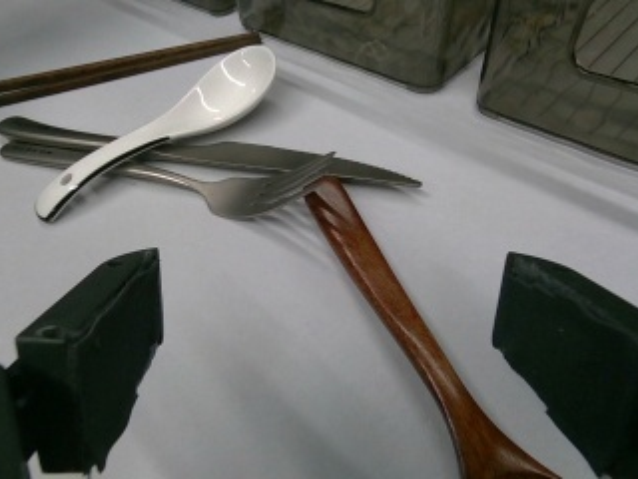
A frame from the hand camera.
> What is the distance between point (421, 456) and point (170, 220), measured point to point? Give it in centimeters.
about 12.8 cm
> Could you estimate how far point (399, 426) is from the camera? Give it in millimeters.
about 122 mm
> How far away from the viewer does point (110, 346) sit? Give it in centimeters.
about 6.6 cm
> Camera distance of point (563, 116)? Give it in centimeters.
about 18.3 cm
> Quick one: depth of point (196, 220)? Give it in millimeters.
about 178 mm
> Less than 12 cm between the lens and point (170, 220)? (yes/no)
no
